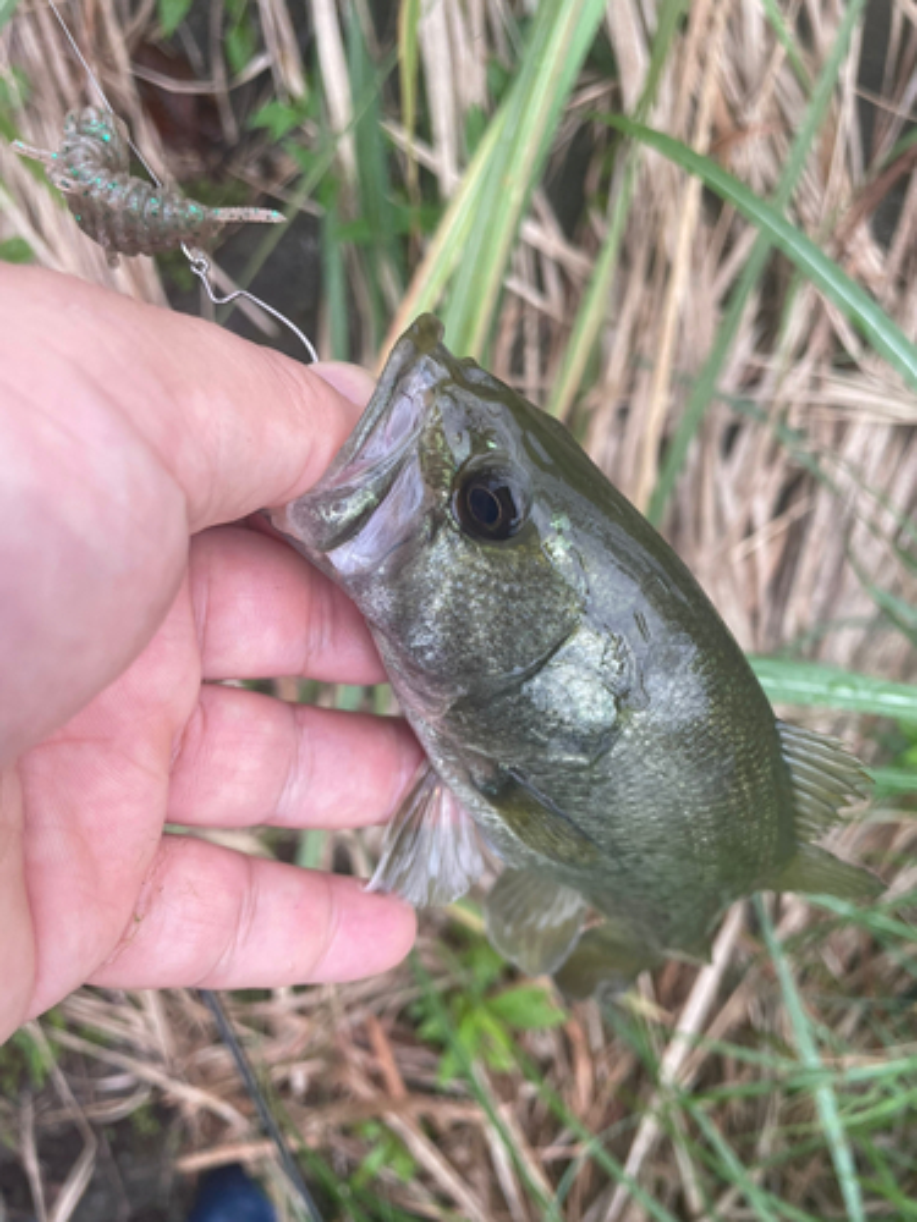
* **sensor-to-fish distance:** 6in
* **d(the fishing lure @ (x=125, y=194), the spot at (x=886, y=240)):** 8in
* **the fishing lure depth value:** 5in
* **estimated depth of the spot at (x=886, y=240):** 9in
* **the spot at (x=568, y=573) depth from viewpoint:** 6in
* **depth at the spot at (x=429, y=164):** 8in
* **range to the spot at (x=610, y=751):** 7in
